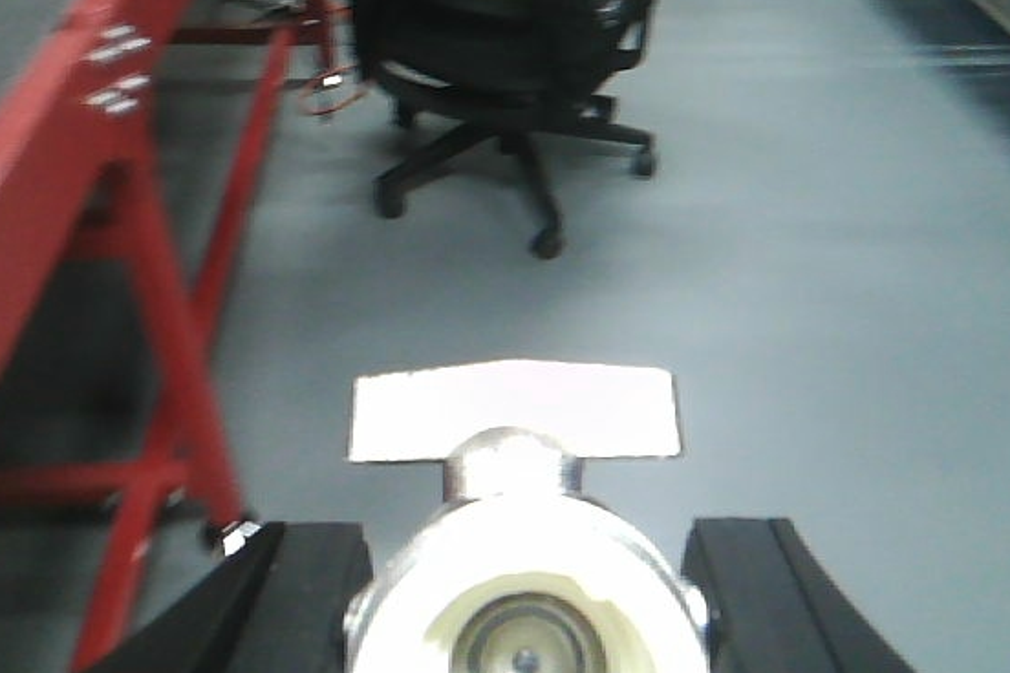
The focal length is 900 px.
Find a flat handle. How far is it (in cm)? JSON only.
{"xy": [516, 412], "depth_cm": 13.3}
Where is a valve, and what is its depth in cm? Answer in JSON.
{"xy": [527, 662], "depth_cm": 10.5}
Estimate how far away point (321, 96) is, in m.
2.164
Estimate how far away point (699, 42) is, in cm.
243.8
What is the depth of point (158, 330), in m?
1.013
